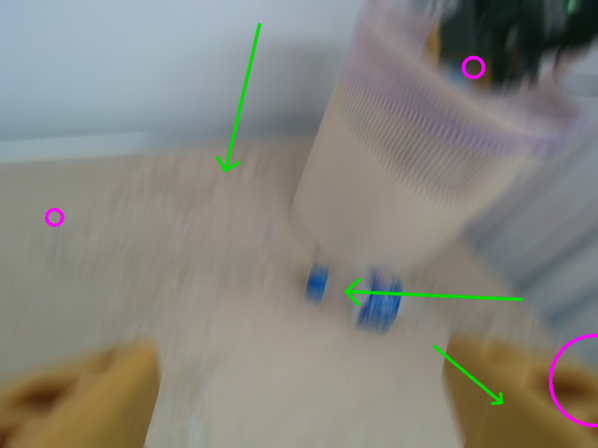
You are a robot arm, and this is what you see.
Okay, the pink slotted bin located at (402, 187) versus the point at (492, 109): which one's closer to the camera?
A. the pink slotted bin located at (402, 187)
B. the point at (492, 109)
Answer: B
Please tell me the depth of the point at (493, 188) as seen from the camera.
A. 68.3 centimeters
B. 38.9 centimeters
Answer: B
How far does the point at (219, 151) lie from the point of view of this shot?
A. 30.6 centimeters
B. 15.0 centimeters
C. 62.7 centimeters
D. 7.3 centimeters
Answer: C
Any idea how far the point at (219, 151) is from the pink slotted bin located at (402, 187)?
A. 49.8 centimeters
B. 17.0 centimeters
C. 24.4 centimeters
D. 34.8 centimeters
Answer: D
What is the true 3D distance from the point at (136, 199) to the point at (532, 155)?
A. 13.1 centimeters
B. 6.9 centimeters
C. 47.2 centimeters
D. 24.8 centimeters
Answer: C
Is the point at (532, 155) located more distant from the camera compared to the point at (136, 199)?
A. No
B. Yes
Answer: A
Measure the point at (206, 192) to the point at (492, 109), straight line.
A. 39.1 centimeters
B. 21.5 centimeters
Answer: A
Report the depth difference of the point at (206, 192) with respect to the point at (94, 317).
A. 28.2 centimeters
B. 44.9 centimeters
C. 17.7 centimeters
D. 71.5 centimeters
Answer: C
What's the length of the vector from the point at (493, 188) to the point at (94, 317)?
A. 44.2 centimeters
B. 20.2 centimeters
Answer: A
